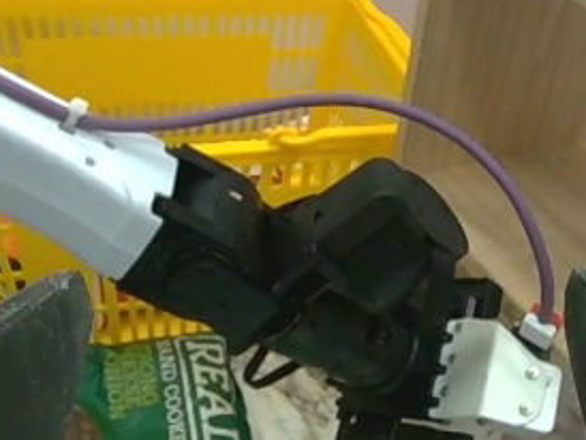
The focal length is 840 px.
which one closer to camera, the spot at pixel (x=377, y=274) or the spot at pixel (x=191, y=26)?
Between the spot at pixel (x=377, y=274) and the spot at pixel (x=191, y=26), the lens is nearest to the spot at pixel (x=377, y=274).
Is the spot at pixel (x=488, y=77) nearer the camera than the spot at pixel (x=180, y=124), or is it the reverse?
Of the spot at pixel (x=488, y=77) and the spot at pixel (x=180, y=124), the camera is closer to the spot at pixel (x=180, y=124).
What's the range from the camera to the spot at pixel (x=450, y=370)? (in centimeters)
The camera sees the spot at pixel (x=450, y=370) at a depth of 49.4 cm.
the depth at the spot at pixel (x=50, y=225)? (in centimeters)
The spot at pixel (x=50, y=225) has a depth from the camera of 41.7 cm.
Now find how far the spot at pixel (x=50, y=225) is from the spot at pixel (x=191, y=26). (in centimeters)
From the spot at pixel (x=191, y=26) to the spot at pixel (x=50, y=225) it is 50.7 cm.
The spot at pixel (x=199, y=97) — depth? (in centimeters)
The estimated depth of the spot at pixel (x=199, y=97) from the camera is 93.0 cm.
